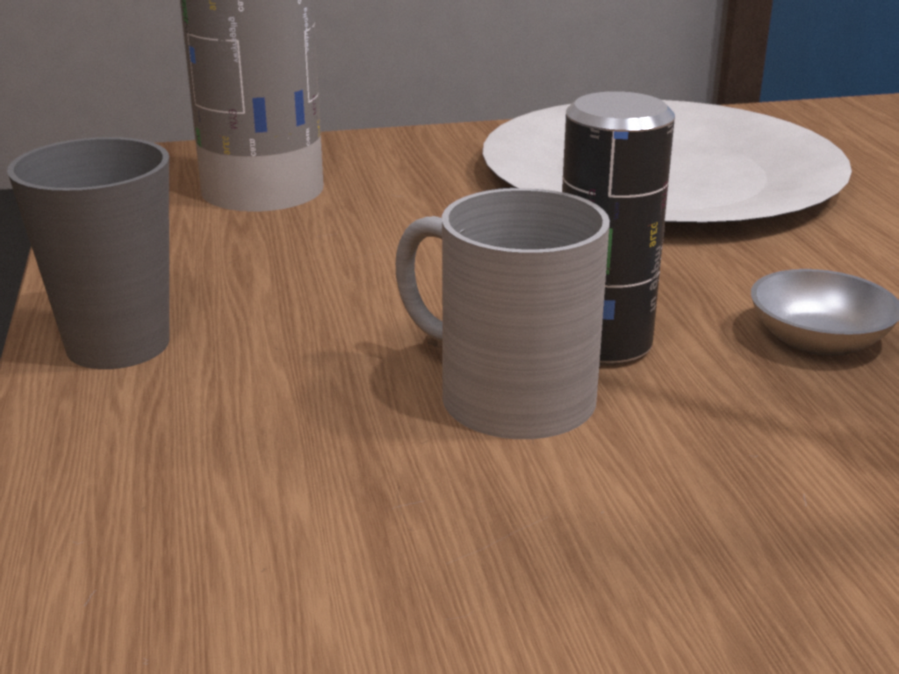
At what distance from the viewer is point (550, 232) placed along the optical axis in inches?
22.18

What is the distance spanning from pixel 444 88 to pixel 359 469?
2.638 m

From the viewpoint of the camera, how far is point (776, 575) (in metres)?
0.452

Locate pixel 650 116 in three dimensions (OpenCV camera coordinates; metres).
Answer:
(0.095, -0.105, 0.539)

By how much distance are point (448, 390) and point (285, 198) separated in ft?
0.950

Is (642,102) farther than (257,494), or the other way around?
(642,102)

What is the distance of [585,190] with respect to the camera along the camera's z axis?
0.555 meters

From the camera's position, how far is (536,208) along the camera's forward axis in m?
0.560

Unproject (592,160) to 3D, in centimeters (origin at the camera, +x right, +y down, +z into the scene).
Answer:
(6.8, -8.5, 54.6)

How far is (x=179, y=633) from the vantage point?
42.3cm

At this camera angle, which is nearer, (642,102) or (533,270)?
(533,270)

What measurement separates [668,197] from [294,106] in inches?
10.52

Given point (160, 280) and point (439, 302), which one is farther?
point (439, 302)

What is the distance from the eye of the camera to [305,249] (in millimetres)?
731

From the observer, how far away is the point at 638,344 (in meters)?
0.594

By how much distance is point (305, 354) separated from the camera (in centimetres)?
61.0

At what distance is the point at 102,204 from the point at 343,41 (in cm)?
253.8
